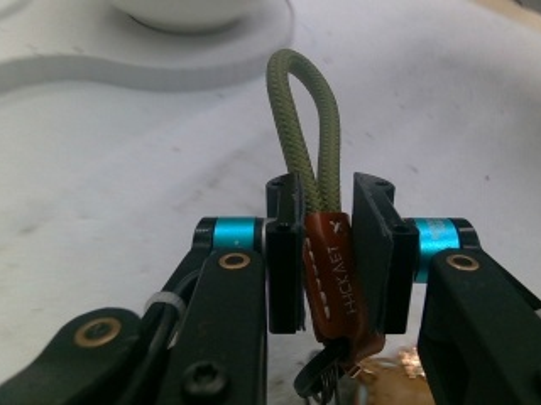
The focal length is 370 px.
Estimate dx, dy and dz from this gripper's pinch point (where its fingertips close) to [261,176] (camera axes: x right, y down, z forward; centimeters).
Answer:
(-2.1, -2.0, 6.8)

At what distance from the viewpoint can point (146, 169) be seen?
0.17 m

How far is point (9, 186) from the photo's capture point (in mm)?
161

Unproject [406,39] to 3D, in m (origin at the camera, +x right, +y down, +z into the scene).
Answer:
(0.111, -0.133, 0.291)

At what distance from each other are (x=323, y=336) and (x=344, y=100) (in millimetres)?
170

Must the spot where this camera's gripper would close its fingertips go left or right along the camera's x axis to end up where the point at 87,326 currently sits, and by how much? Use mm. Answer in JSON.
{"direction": "left", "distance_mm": 47}

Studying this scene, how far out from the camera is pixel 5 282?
136 mm

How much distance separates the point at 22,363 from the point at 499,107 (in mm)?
295

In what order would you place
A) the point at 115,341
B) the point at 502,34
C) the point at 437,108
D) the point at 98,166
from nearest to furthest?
the point at 115,341, the point at 98,166, the point at 437,108, the point at 502,34

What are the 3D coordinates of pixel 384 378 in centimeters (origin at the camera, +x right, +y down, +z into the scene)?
(3.6, 5.5, 11.2)

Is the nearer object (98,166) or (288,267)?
(288,267)

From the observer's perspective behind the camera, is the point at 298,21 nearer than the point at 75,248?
No

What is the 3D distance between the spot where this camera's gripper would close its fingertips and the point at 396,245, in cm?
3.7

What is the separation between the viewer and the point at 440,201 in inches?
7.26

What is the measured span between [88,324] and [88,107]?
16.5 centimetres

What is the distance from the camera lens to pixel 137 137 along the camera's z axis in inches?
7.38

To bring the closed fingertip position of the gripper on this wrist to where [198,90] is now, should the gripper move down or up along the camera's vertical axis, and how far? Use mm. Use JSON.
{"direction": "up", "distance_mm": 72}

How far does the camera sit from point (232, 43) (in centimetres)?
22.8

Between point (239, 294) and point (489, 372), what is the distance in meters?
0.04

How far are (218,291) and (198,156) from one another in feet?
0.42

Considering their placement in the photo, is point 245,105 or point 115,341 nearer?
point 115,341

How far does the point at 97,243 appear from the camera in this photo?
149 mm

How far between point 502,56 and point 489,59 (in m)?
0.02

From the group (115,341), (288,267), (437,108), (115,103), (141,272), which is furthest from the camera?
(437,108)

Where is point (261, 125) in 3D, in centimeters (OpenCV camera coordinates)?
(-0.5, -4.2, 20.4)

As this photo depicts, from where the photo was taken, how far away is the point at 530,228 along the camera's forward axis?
0.18 meters

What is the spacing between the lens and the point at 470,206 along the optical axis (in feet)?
0.61
